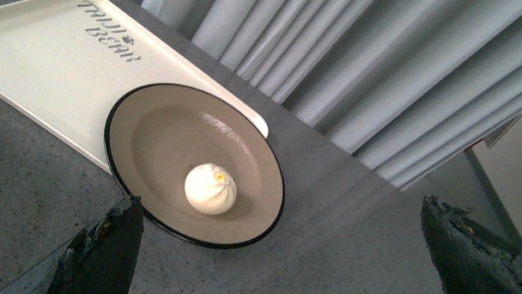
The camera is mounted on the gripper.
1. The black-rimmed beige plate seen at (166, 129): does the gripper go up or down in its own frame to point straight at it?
down
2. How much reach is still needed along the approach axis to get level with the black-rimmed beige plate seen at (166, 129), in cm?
28.7
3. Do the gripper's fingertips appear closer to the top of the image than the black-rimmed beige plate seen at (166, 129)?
no
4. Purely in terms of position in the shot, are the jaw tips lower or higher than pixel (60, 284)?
higher
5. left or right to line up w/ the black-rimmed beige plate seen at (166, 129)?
left
